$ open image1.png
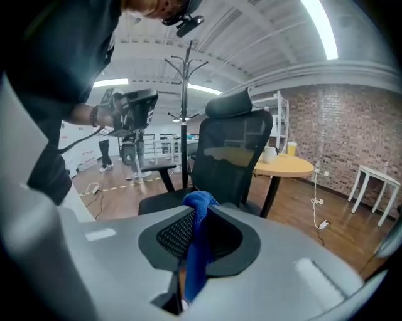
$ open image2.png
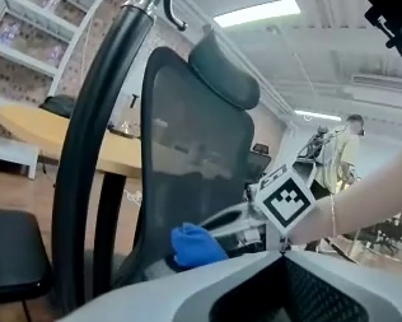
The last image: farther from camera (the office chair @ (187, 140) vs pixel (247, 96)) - Pixel (247, 96)
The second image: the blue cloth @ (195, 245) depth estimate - 0.264 meters
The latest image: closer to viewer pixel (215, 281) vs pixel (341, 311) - Pixel (341, 311)
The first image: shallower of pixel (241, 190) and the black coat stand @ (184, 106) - Pixel (241, 190)
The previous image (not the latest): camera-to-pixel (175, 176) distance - 2.115 meters
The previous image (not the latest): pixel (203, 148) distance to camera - 0.664 meters
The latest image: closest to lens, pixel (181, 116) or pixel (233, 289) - Pixel (233, 289)
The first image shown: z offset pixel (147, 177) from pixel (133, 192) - 0.575 meters
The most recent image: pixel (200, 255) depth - 0.250 meters
